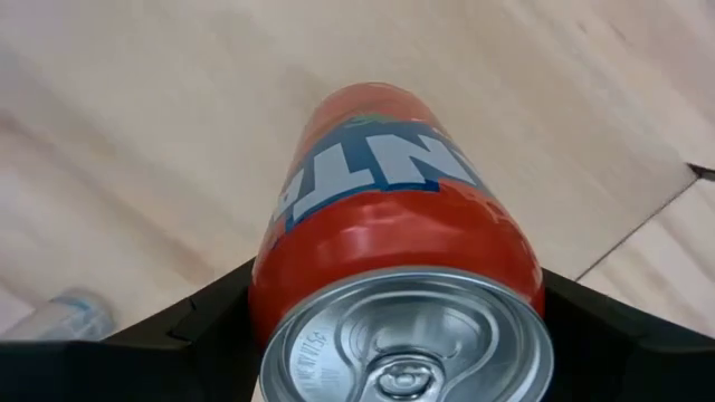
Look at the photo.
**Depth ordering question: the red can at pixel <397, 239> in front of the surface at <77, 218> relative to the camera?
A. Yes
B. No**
A. Yes

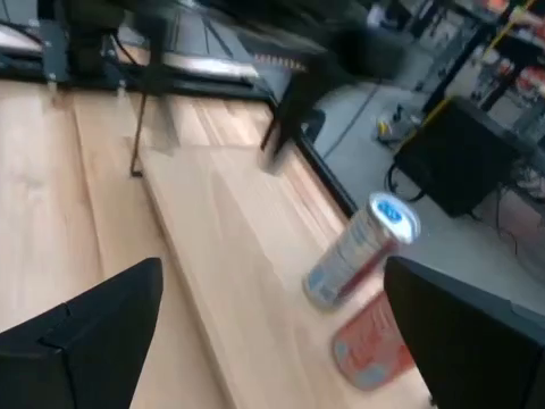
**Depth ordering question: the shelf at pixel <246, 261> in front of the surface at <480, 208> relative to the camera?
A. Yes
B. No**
A. Yes

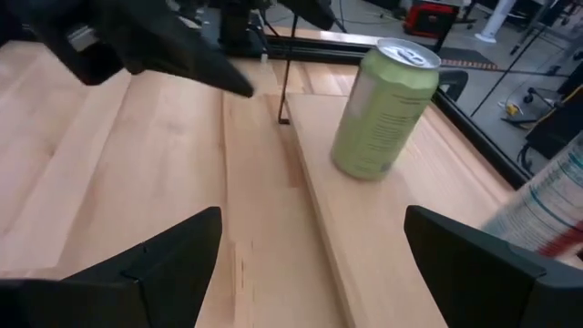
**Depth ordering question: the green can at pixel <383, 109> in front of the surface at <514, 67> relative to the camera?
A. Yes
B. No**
A. Yes

